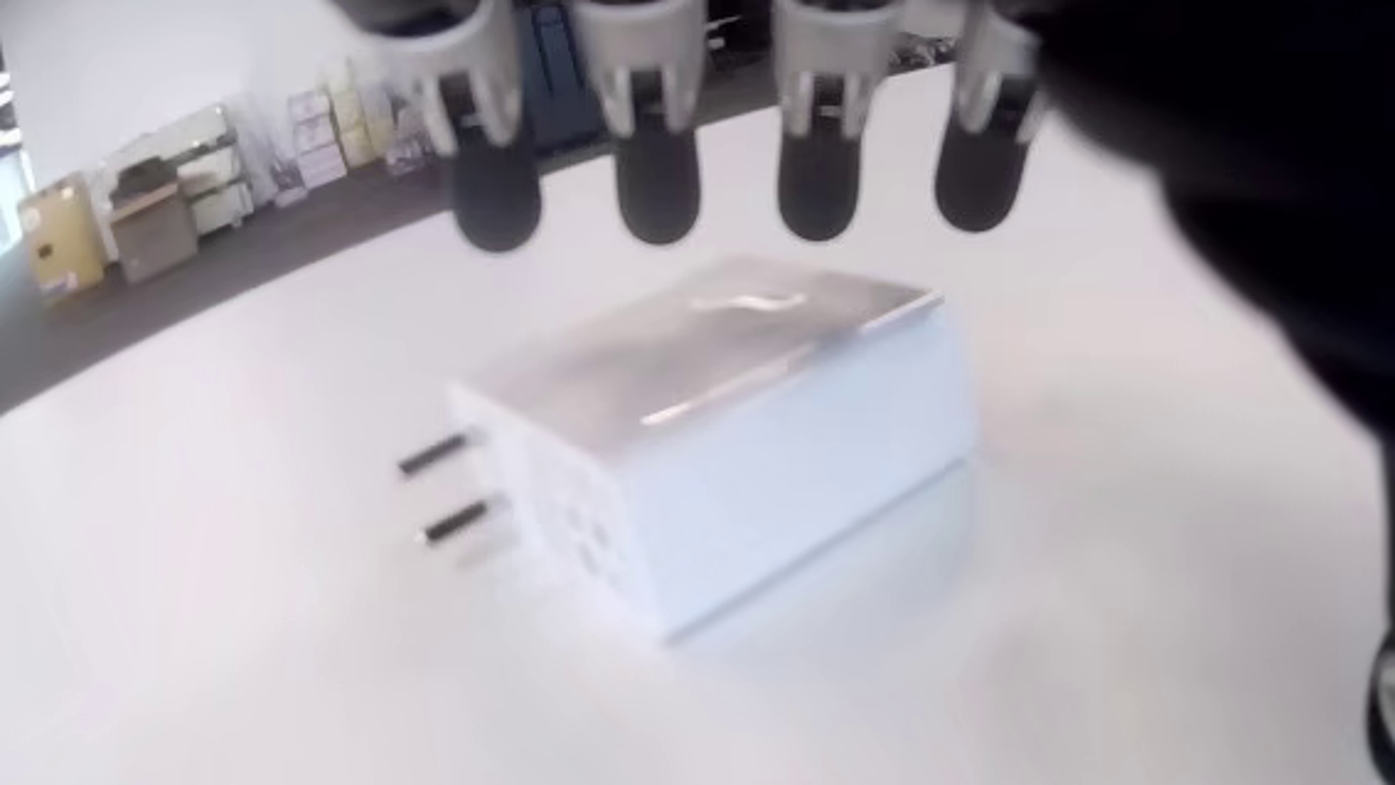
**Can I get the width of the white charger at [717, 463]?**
roughly 0.071 m

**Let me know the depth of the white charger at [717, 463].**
roughly 0.127 m

